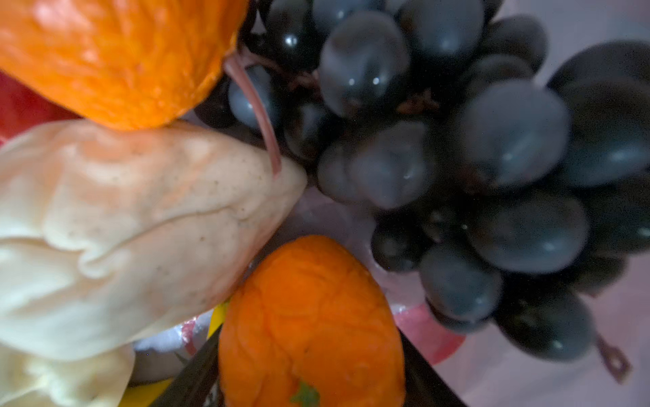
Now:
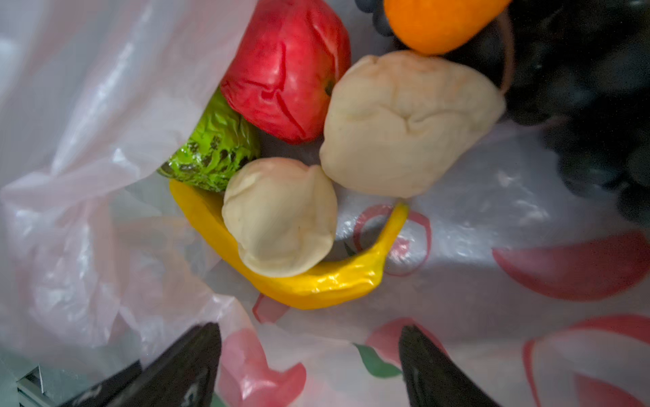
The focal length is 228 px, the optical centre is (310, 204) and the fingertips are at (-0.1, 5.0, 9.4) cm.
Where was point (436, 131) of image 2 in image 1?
[137, 269]
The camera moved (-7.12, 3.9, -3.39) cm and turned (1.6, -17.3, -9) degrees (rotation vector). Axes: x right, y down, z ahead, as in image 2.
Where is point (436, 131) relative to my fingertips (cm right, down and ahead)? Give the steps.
In image 1: (137, 269)
Lens distortion: small
With the camera's turn undone = (137, 269) rotated by (-1.6, 17.3, 9) degrees = (220, 246)
Shift in x = 220 - 436 = -216 px
Pixels from centre = 220 - 310 = -90 px
Depth = (focal length * move right - pixels from centre * move ahead) / shift = (228 * (-7.12) - (-90) * (-3.39)) / (-216) = (-1623.36 - 305.1) / (-216) = -1928.46 / (-216) = 8.9 cm
Right of the camera = (x - centre x) * depth / focal length = (436 - 310) * 8.9 / 228 = 4.9 cm
Down from the camera = (y - centre y) * depth / focal length = (131 - 204) * 8.9 / 228 = -2.8 cm
Offset = (right, down, depth) - fingertips = (4.9, -2.8, 8.9) - (-0.1, 5.0, 9.4) = (5.0, -7.8, -0.5) cm
Between the fingers? no
